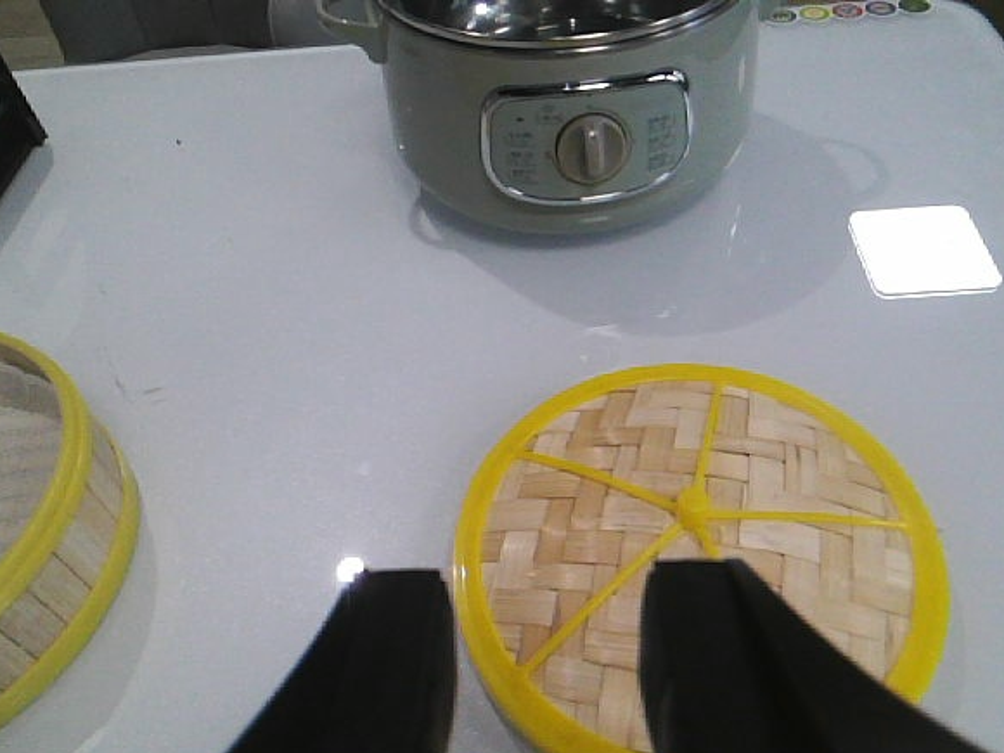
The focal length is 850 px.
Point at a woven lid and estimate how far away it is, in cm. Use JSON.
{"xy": [682, 459], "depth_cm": 40.1}
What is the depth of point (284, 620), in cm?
40.1
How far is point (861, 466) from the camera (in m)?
0.409
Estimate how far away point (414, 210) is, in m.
0.599
